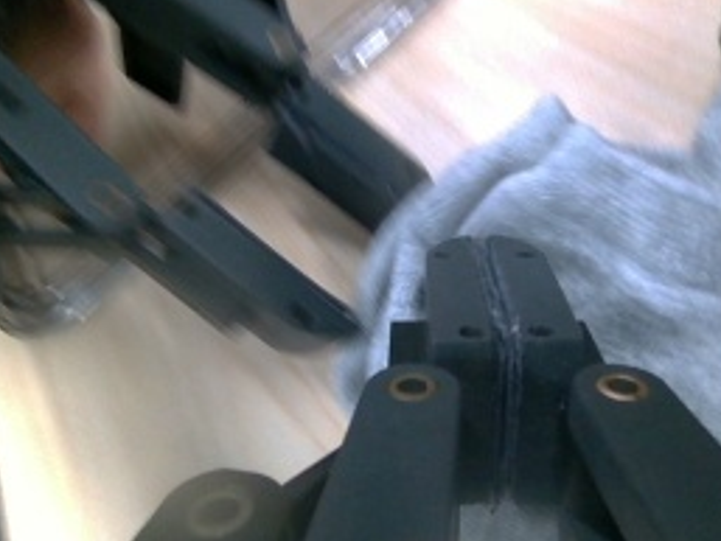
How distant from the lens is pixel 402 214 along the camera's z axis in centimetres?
11.3

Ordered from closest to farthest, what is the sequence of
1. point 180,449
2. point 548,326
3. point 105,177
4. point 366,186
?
point 548,326
point 105,177
point 366,186
point 180,449

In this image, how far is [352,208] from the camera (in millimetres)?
134

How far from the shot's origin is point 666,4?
5.47 inches

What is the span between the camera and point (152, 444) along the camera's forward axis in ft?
0.508

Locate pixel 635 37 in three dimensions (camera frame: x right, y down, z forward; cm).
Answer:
(6.6, -5.6, 13.9)

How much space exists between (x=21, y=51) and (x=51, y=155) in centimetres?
5.0

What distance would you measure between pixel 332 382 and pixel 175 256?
0.151ft

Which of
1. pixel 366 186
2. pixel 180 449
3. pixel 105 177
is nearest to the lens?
pixel 105 177

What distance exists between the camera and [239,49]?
124 millimetres

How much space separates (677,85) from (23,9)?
0.138 metres

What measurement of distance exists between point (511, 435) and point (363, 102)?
0.122m

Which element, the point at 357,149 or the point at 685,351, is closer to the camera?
the point at 685,351

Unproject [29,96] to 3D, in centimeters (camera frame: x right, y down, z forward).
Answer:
(-5.4, -2.9, 10.5)

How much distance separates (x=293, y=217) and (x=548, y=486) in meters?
0.108

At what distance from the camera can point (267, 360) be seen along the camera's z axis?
0.489 feet

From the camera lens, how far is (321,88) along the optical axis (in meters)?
0.127

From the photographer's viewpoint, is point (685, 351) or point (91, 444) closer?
point (685, 351)

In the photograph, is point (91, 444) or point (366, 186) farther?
point (91, 444)

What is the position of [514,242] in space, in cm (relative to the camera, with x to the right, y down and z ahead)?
(2.4, -0.4, 9.3)

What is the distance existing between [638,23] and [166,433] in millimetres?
152

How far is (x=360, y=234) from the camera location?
0.153 m

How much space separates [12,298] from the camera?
0.663 ft
